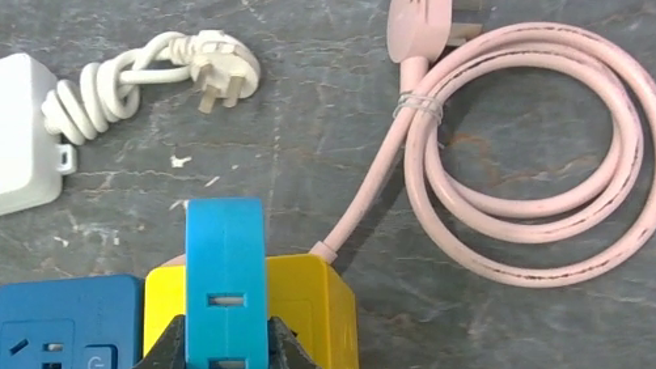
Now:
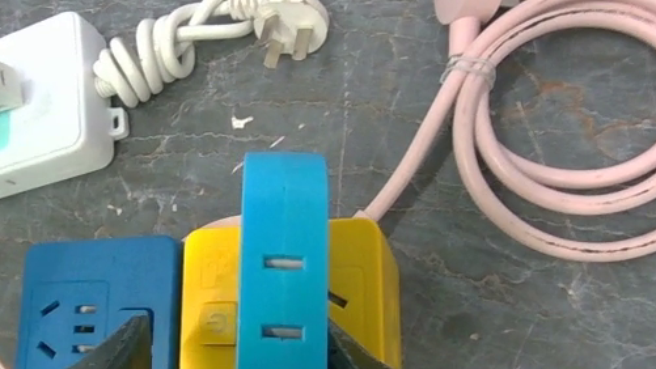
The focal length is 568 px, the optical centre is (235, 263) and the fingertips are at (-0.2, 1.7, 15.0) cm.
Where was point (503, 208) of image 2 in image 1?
[452, 238]
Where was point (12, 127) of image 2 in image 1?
out of view
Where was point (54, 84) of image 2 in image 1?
[4, 122]
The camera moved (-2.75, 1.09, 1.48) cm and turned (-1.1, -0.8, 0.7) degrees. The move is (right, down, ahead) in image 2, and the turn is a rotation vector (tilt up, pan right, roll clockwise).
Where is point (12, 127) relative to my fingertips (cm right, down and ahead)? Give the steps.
Same point in image 1: out of view, so can't triangulate
Estimated depth: about 28.3 cm
Right of the camera = (x - centre x) * depth / focal length = (12 - 235) * 28.3 / 568 = -11.1 cm
Down from the camera = (y - centre y) * depth / focal length = (127 - 263) * 28.3 / 568 = -6.8 cm
Offset = (right, down, depth) - fingertips = (-11.1, -6.8, 28.3) - (-0.2, 1.7, 15.0) = (-10.9, -8.5, 13.3) cm
Between the fingers? no
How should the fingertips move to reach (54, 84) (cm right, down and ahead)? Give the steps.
Same point in image 1: (4, 122)
Lens distortion: small
Without the rotation = (4, 122) rotated by (1.1, 0.8, -0.7) degrees = (10, 114)
Parallax in x = 10 - 54 = -44 px
Pixels from centre = 10 - 235 = -225 px
Depth = (focal length * move right - pixels from centre * move ahead) / parallax = (568 * (-2.75) - (-225) * 1.48) / (-44) = (-1562 - (-333)) / (-44) = -1229 / (-44) = 27.9 cm
Right of the camera = (x - centre x) * depth / focal length = (54 - 235) * 27.9 / 568 = -8.9 cm
Down from the camera = (y - centre y) * depth / focal length = (84 - 263) * 27.9 / 568 = -8.8 cm
Offset = (right, down, depth) - fingertips = (-8.9, -8.8, 27.9) - (-0.2, 1.7, 15.0) = (-8.7, -10.5, 12.9) cm
Between the fingers? no
